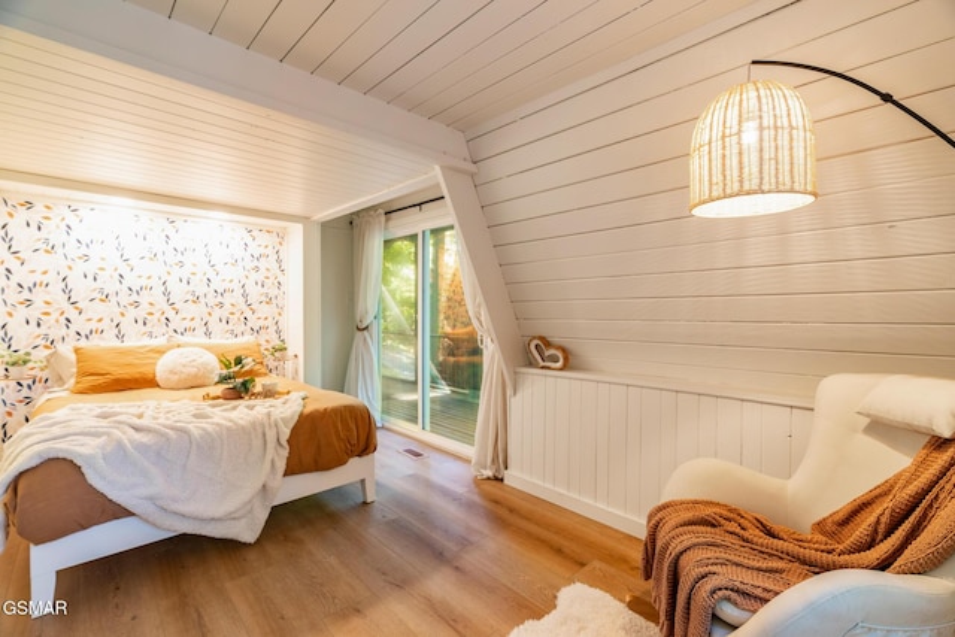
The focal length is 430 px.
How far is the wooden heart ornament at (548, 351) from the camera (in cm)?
285.4
